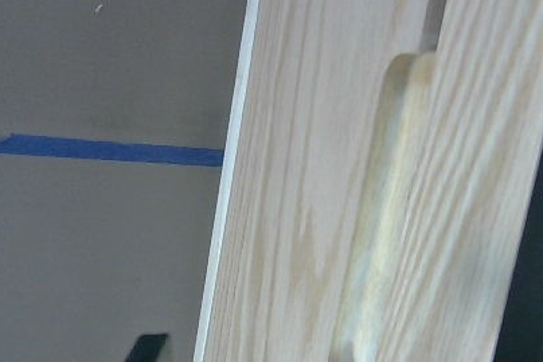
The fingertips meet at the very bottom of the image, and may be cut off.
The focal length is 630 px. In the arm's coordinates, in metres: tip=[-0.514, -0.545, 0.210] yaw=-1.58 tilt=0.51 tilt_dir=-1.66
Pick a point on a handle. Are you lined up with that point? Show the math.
Handle: pixel (402, 109)
Where the gripper would land: (154, 190)
Error right in the image ≈ 0.050 m
Error up in the image ≈ 0.053 m
Image right, in the arm's axes = (cos(yaw), sin(yaw)) = (cos(-1.58), sin(-1.58)) = (-0.009, -1.000)
Image up, in the arm's axes = (-sin(yaw), cos(yaw)) = (1.000, -0.009)
Move = error right × image right + error up × image up = 0.050 × (-0.009, -1.000) + 0.053 × (1.000, -0.009) = (0.053, -0.050) m
Goal = tip + move = (-0.514, -0.545) + (0.053, -0.050) = (-0.461, -0.595) m
Distance to move = √(0.053² + (-0.050)²) = 0.073 m
Lined up (within 0.02 m)? 0.073 ≥ 0.02, so no
